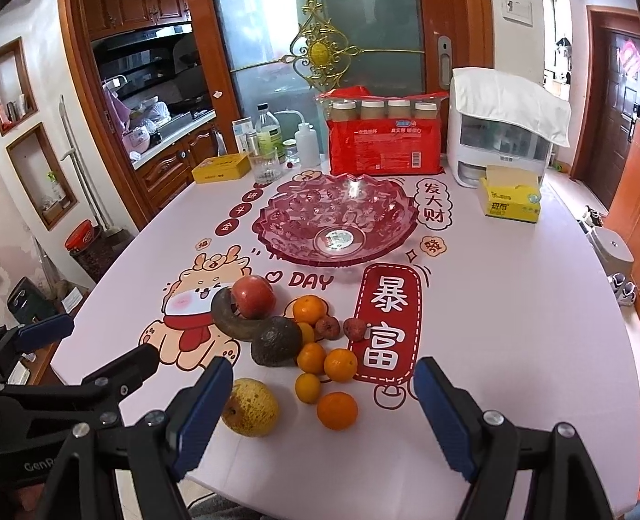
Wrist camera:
Checking: how far is the surface at (x=468, y=487) from my camera right now?
Answer: 19.9 cm
From where the camera sits, does the surface at (x=199, y=227) lie nearer than the surface at (x=425, y=507)? Yes or no?
Answer: no
Work out how far the surface at (x=99, y=397) is from the surface at (x=425, y=507).
Answer: 31.1 cm
